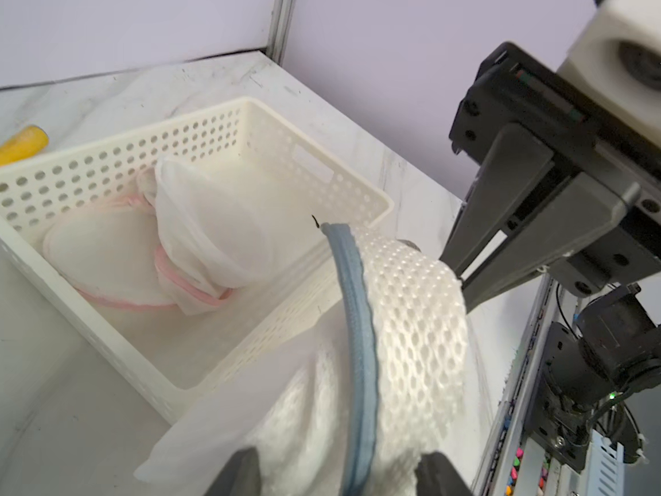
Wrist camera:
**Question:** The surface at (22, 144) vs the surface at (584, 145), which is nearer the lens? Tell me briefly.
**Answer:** The surface at (584, 145) is in front.

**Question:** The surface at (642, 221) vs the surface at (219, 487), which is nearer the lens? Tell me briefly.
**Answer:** The surface at (219, 487) is in front.

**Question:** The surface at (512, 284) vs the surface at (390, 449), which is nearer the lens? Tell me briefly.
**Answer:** The surface at (390, 449) is in front.

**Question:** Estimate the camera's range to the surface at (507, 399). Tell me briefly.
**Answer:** Estimated at 0.453 m.

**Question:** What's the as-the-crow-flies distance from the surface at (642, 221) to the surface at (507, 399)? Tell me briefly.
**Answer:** Roughly 0.368 m.

